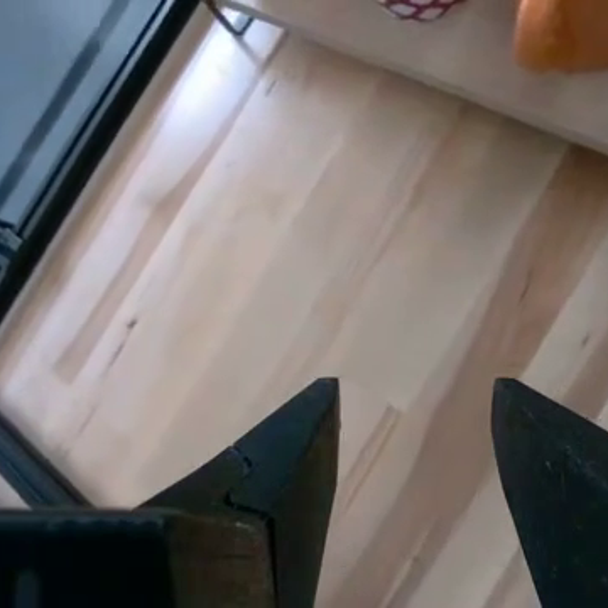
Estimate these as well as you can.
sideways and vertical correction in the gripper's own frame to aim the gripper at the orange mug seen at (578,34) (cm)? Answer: Right by 7.9 cm, up by 8.7 cm.
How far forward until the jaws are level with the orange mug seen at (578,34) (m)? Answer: 0.168 m.
